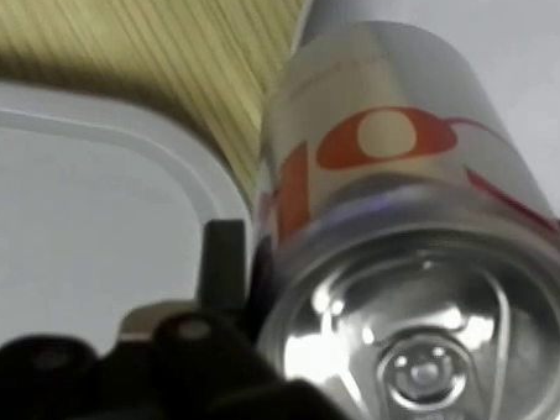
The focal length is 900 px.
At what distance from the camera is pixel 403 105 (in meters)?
0.173

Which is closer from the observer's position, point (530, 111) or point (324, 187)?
point (324, 187)

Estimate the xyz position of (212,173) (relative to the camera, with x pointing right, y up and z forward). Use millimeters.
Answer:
(-22, 12, 295)

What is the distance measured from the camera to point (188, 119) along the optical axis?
0.302m

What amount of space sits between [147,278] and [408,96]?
0.169 m

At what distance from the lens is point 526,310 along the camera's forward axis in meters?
0.143

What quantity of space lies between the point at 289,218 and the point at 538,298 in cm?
4.2

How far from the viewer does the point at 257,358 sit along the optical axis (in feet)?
0.378

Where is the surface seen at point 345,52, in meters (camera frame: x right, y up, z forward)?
(0.014, 0.035, 0.201)

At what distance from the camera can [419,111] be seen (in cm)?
17.1

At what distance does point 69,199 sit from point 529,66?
16.0 cm

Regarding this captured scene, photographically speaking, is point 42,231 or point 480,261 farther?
point 42,231

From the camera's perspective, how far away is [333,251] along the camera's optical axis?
0.140 meters

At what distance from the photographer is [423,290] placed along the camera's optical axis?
0.143m

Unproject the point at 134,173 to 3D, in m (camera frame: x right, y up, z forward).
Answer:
(-0.050, 0.013, 0.306)

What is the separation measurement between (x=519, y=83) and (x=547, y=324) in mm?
166

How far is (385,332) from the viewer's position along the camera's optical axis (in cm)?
14.5

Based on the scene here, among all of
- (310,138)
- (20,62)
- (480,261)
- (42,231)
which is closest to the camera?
(480,261)

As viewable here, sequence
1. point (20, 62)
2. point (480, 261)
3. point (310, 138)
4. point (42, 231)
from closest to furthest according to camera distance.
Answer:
point (480, 261) < point (310, 138) < point (20, 62) < point (42, 231)

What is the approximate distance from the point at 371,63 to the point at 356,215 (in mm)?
59

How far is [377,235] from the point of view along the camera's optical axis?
139 mm

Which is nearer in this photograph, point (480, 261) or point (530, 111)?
point (480, 261)
